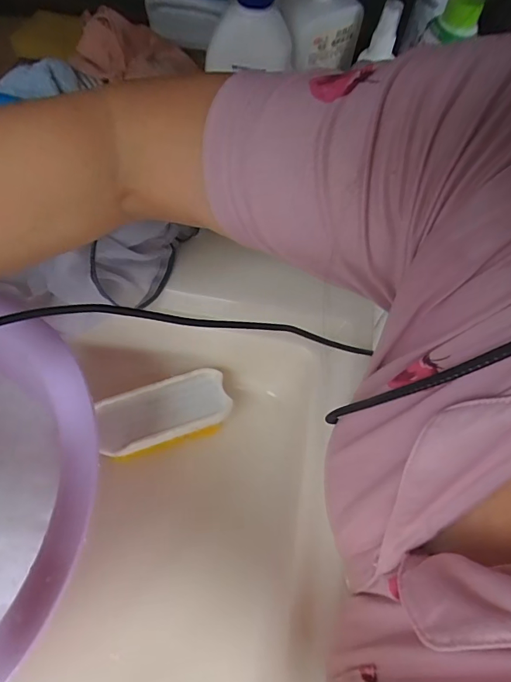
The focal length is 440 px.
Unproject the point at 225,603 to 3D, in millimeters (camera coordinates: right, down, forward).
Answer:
(-25, 222, 370)

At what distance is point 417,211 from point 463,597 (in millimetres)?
146

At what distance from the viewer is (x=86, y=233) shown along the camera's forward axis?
25.1 cm

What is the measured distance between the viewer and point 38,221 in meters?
0.228

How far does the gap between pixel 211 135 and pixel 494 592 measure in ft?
0.703

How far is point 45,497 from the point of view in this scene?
0.365m

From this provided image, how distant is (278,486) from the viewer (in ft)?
1.370

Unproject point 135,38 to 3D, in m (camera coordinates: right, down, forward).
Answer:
(-0.130, -0.330, 0.475)

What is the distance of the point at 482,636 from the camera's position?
5.44 inches

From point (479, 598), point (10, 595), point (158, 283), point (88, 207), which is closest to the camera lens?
point (479, 598)

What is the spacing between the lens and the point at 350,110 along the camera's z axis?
0.186 metres

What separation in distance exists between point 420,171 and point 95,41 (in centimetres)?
46.5

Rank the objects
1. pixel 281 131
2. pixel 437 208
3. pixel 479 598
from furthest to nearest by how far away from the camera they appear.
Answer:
pixel 281 131
pixel 437 208
pixel 479 598

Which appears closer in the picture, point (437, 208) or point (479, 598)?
point (479, 598)

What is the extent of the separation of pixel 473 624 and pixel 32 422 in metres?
0.374

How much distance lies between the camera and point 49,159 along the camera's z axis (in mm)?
212

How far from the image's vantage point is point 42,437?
390mm

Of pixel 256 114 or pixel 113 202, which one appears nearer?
pixel 256 114

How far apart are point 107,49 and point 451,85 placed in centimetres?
44.3

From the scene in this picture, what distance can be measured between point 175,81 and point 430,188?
14.3 cm

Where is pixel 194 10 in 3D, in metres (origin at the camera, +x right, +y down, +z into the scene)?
(-0.073, -0.398, 0.525)

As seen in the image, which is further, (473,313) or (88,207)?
(88,207)

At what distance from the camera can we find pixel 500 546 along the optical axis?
0.178 metres
